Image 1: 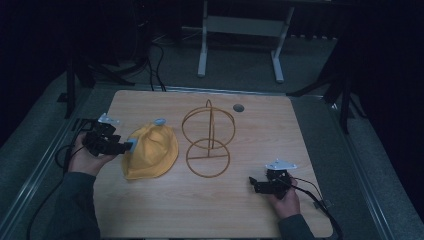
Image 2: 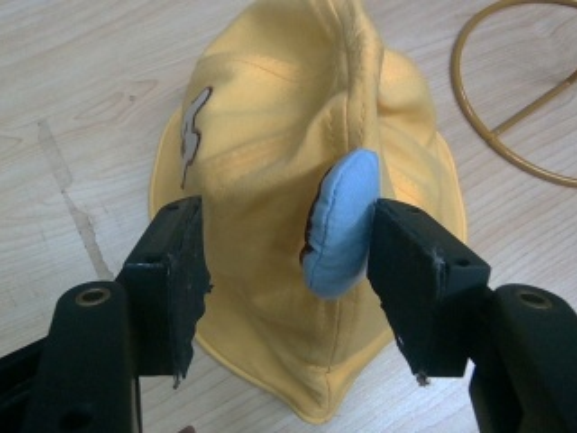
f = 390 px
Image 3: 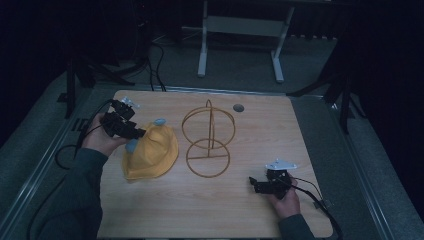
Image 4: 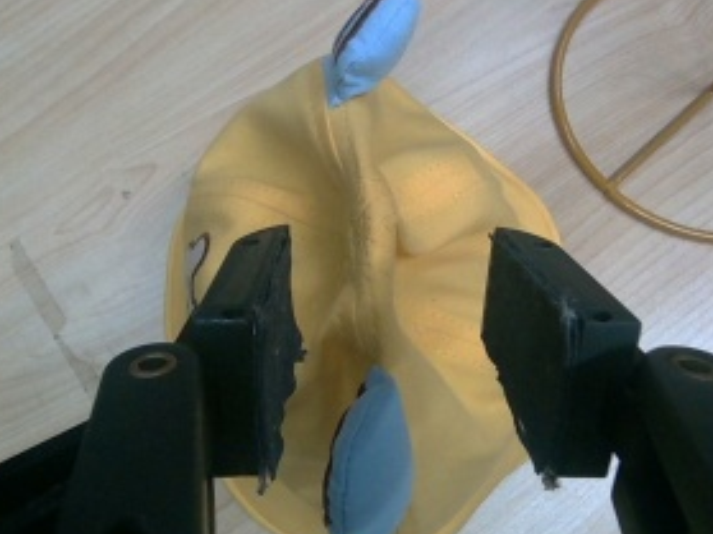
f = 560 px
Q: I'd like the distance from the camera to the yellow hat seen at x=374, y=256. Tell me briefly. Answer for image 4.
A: Looks like 0.141 meters.
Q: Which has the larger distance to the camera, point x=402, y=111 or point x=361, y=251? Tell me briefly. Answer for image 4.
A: Point x=402, y=111 lies farther out.
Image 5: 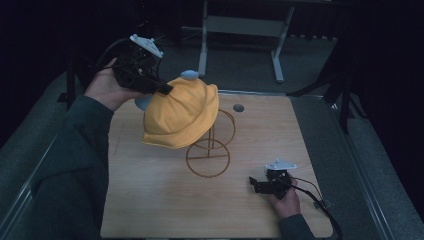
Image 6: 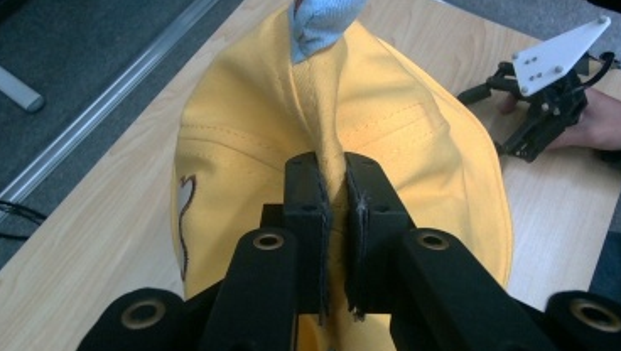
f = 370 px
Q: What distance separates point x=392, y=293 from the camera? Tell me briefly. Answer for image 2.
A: That's 0.094 meters.
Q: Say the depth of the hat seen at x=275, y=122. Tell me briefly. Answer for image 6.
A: 0.130 meters from the camera.
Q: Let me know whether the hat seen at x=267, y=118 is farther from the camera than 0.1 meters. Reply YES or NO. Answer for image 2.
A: YES
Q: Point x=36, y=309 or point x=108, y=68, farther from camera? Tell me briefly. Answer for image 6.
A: Point x=108, y=68 is the farther one.
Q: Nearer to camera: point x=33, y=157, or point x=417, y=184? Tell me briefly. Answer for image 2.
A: Point x=417, y=184 sits closer.
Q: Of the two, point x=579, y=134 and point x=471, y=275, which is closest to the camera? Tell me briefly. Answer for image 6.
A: Pretty sure it's point x=471, y=275.
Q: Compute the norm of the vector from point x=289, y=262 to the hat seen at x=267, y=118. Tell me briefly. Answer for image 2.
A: That's roughly 0.058 meters.
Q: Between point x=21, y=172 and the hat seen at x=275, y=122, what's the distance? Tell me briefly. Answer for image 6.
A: ~1.396 meters
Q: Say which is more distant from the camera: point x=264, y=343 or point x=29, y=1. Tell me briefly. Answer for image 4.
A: My answer is point x=29, y=1.
